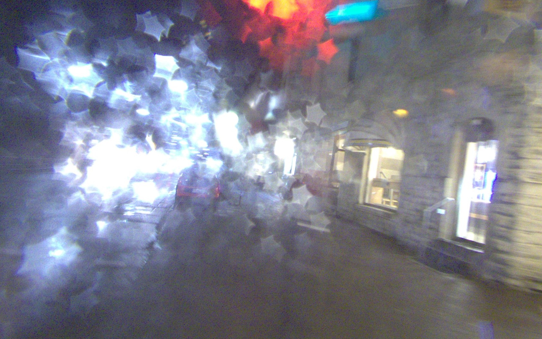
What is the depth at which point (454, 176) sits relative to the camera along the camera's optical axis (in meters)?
6.66

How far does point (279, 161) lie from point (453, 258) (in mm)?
19251

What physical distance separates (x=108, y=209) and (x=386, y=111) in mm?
8280

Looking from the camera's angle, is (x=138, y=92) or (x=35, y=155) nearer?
(x=35, y=155)

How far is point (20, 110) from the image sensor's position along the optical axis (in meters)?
42.7

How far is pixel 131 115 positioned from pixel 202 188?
50.7 metres

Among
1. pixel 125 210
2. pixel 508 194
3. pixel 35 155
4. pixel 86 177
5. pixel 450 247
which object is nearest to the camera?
pixel 508 194

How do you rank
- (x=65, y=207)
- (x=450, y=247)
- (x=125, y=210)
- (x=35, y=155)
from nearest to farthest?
(x=450, y=247), (x=65, y=207), (x=125, y=210), (x=35, y=155)

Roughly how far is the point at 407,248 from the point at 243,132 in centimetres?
730

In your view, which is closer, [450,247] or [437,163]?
[450,247]

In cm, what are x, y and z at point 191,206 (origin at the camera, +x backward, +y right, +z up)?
(-1138, -288, -130)

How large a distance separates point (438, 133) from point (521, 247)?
295 centimetres

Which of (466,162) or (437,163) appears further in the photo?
(437,163)

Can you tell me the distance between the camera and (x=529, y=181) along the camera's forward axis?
506cm

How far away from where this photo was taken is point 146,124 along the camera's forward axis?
61.9m

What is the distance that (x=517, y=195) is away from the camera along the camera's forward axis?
16.8 feet

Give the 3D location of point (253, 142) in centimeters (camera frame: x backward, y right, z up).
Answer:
(-1216, -68, 101)

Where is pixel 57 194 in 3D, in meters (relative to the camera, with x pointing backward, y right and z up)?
(-9.49, -6.49, -0.74)

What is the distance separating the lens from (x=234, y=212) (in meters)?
9.95

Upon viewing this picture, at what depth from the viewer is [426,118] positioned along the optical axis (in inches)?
304

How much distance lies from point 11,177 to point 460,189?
569 inches

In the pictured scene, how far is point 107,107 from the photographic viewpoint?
1809 inches

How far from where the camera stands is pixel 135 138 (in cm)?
6405
